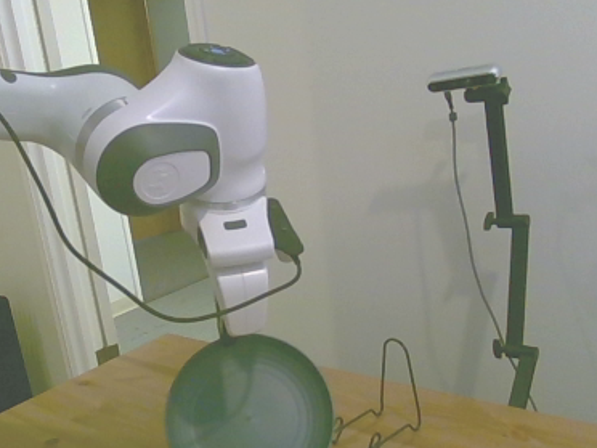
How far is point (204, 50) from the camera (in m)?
0.536
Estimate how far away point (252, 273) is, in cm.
58.8
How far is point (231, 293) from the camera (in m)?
0.586
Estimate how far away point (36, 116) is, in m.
0.563
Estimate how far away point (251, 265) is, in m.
0.590
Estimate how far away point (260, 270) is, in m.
0.590
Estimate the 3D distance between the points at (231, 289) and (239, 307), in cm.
2.1
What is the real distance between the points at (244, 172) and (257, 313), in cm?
13.6
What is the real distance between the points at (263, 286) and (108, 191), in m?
0.171
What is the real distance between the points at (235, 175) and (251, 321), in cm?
14.2
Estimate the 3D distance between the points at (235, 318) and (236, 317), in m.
0.002
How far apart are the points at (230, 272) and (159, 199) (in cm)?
10.2
